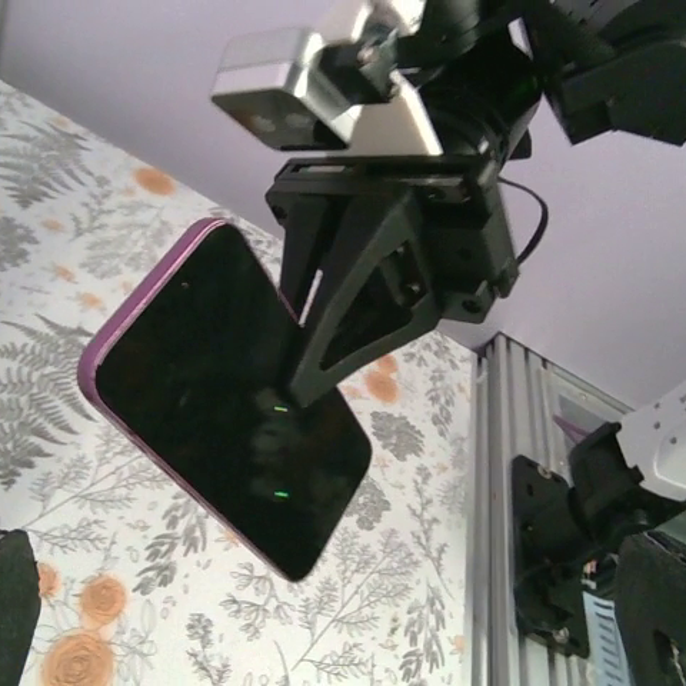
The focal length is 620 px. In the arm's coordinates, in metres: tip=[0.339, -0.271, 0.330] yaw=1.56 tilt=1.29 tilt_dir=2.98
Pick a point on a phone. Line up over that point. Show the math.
Phone: pixel (180, 368)
Going straight down, the gripper lands: below the picture
Gap right in the picture ≈ -0.019 m
Gap up in the picture ≈ 0.093 m
Picture right, in the arm's axes = (cos(yaw), sin(yaw)) = (cos(1.56), sin(1.56)) = (0.011, 1.000)
Picture up, in the arm's axes = (-sin(yaw), cos(yaw)) = (-1.000, 0.011)
Move = gap right * picture right + gap up * picture up = -0.019 * (0.011, 1.000) + 0.093 * (-1.000, 0.011) = (-0.093, -0.018) m
Target = tip + move = (0.339, -0.271) + (-0.093, -0.018) = (0.246, -0.289) m
Length of the move = sqrt((-0.093)^2 + (-0.018)^2) = 0.095 m
Lined up already (within 0.02 m)? 0.095 >= 0.02, so no
